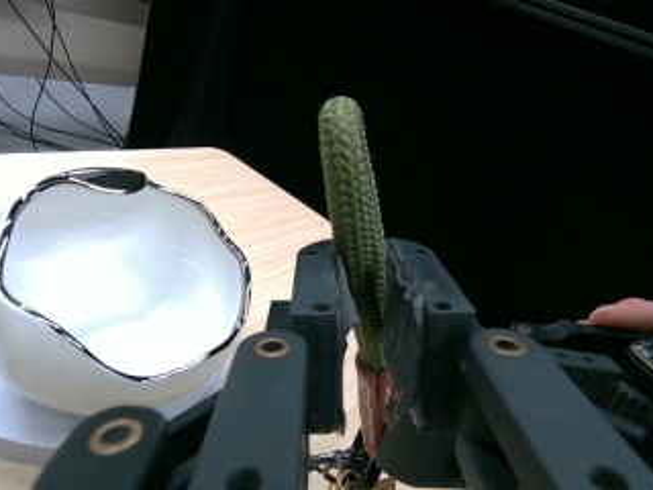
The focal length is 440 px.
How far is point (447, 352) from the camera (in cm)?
7.9
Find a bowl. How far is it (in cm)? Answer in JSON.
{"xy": [109, 284], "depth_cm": 27.5}
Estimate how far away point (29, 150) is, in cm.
160.1
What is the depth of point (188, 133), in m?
1.36
